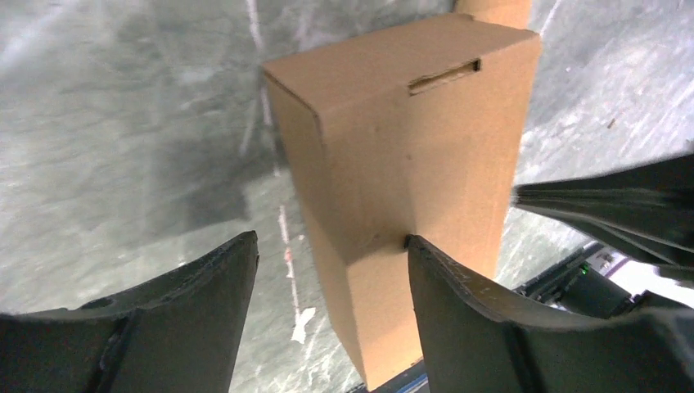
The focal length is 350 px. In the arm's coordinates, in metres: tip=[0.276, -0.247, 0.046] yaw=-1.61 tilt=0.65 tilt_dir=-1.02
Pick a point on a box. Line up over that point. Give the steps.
Box: pixel (401, 100)
Spot straight below the gripper: (331, 240)
Gap right in the picture ≈ 0.014 m
Gap up in the picture ≈ 0.062 m
Picture right, in the arm's axes = (cos(yaw), sin(yaw)) = (cos(-1.61), sin(-1.61)) = (-0.039, -0.999)
Picture up, in the arm's axes = (-sin(yaw), cos(yaw)) = (0.999, -0.039)
Move = gap right · picture right + gap up · picture up = 0.014 · (-0.039, -0.999) + 0.062 · (0.999, -0.039) = (0.061, -0.016) m
Goal = tip + move = (0.276, -0.247) + (0.061, -0.016) = (0.337, -0.263) m
Length of the move = √(0.061² + (-0.016)²) = 0.063 m
Lined up to begin with (within 0.02 m)? 0.063 ≥ 0.02, so no
